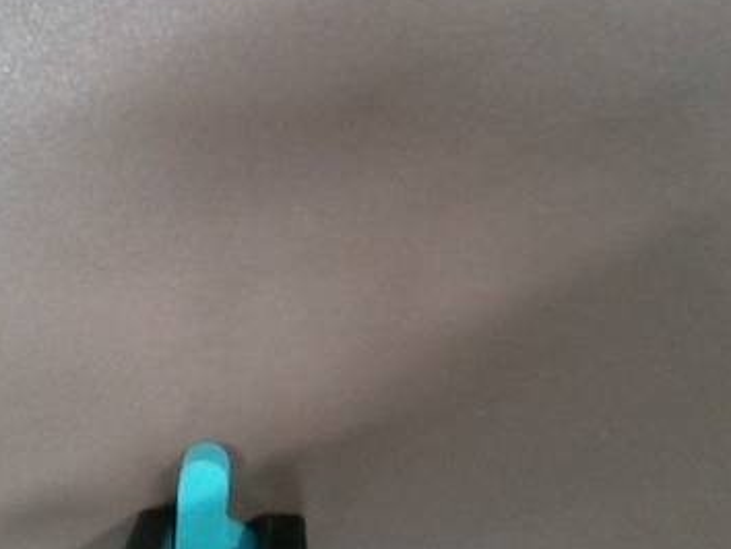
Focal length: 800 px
Estimate the true distance between point 418,5 and point 649,164. No need to be exact. Answer in a sentence.

The distance from point 418,5 to point 649,164 is 2 inches.

Find the distance between point 632,333 and the camera. No need to be exact. Answer in a sentence.

Relative to the camera, point 632,333 sits at a depth of 6 inches.

Compute the norm of the vector from point 354,71 to point 632,333. No need to be exact. Answer in a sentence.

The direct distance between point 354,71 and point 632,333 works out to 3 inches.

